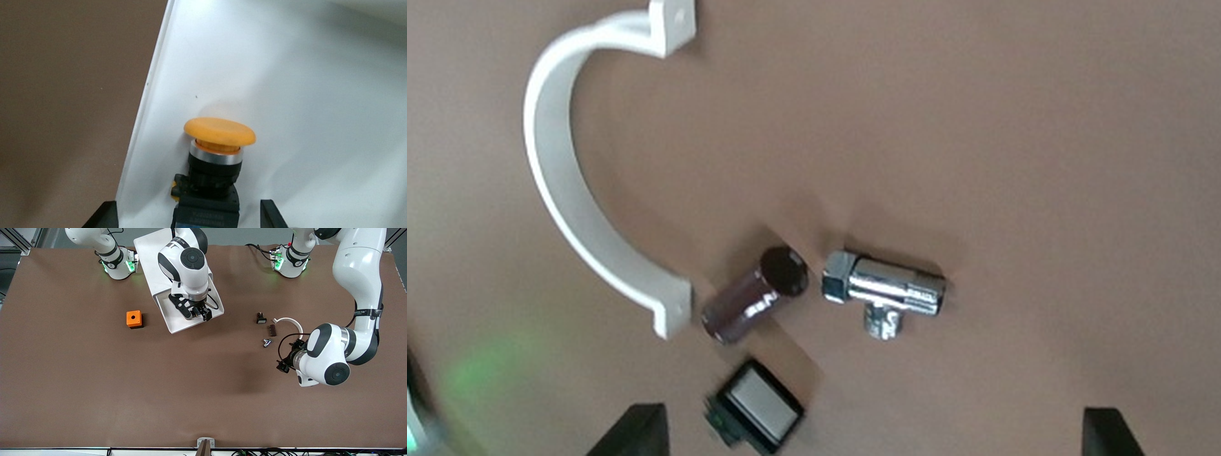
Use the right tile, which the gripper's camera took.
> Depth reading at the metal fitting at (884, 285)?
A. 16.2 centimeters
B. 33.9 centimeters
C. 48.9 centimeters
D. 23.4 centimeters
B
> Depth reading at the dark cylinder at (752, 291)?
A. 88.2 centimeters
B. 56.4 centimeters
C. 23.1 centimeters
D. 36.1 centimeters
D
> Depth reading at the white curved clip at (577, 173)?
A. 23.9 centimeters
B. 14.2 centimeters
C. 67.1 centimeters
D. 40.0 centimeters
D
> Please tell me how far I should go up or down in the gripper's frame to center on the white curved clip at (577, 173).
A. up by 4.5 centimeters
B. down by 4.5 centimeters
A
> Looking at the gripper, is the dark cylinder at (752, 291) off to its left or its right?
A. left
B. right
A
